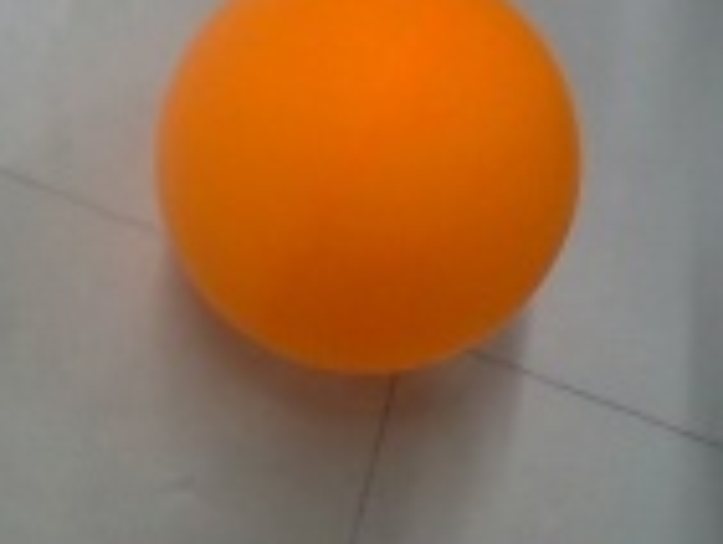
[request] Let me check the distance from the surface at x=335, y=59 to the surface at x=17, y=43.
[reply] 5.1 cm
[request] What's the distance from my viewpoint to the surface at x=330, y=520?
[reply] 11.7 cm
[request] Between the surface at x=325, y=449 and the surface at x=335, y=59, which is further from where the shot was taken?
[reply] the surface at x=325, y=449
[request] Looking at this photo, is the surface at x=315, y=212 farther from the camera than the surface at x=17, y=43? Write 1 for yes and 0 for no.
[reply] 0
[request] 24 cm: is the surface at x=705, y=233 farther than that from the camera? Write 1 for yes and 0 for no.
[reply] 0
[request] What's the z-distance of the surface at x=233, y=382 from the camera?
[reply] 11.9 cm
